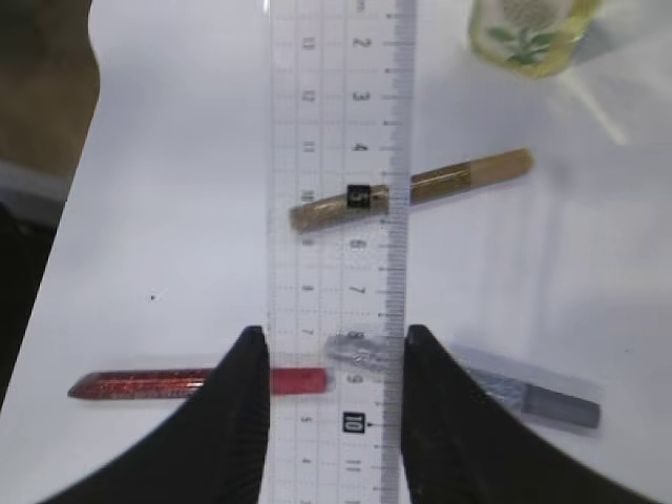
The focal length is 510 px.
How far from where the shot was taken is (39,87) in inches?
48.21

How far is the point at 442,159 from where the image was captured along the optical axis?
0.287m

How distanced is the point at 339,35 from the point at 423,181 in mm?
170

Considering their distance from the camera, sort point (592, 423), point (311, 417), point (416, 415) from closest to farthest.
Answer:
point (416, 415), point (311, 417), point (592, 423)

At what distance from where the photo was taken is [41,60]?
124.8 centimetres

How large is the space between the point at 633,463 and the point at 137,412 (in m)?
0.240

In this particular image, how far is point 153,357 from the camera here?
273 millimetres

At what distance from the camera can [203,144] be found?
30.8 centimetres

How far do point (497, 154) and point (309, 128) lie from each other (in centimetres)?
18.7

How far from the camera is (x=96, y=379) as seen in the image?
263 millimetres

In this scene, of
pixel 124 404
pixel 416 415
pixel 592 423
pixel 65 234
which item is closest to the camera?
pixel 416 415

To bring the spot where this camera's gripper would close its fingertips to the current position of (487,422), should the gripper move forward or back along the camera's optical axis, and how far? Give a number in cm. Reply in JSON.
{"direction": "back", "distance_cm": 4.3}

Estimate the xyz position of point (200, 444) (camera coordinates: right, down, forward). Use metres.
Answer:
(-0.019, 0.030, 0.073)

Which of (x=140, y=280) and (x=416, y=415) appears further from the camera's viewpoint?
(x=140, y=280)

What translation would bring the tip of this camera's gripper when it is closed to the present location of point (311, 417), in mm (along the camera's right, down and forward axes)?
(-5, 19, 2)

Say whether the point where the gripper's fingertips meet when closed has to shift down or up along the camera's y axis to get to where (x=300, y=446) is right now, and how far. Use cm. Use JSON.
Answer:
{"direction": "down", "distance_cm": 2.6}

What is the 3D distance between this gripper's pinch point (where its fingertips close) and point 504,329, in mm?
163

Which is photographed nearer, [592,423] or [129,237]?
[592,423]

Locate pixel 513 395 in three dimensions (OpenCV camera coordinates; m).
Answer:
(0.081, 0.076, 0.240)

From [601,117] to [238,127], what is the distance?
0.205 meters

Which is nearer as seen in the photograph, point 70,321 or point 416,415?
point 416,415

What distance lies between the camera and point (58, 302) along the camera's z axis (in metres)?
0.289

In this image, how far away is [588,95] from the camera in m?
0.289

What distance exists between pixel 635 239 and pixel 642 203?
2.1cm

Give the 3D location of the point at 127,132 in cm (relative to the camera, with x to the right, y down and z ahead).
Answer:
(-12.8, -6.1, 31.6)

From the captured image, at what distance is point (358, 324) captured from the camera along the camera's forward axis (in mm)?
119

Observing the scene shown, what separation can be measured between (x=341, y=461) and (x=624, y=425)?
17.9 centimetres
